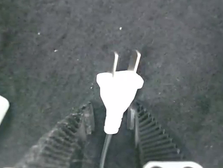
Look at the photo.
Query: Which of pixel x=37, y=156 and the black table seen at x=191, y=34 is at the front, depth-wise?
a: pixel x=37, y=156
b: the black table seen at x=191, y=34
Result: a
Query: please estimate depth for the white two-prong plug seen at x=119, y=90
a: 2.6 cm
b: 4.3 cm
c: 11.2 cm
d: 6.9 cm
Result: c
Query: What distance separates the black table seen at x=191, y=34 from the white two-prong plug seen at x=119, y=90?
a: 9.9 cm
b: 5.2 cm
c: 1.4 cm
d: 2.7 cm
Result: b
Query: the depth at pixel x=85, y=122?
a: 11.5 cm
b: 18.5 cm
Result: a
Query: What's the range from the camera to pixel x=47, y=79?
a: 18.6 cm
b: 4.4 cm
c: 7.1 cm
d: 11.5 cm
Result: d
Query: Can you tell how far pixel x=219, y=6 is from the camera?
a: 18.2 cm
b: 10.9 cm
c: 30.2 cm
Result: b
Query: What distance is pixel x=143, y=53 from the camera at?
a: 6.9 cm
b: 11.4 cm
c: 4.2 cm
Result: b
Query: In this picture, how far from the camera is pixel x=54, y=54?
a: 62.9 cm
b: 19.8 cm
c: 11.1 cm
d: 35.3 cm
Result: c
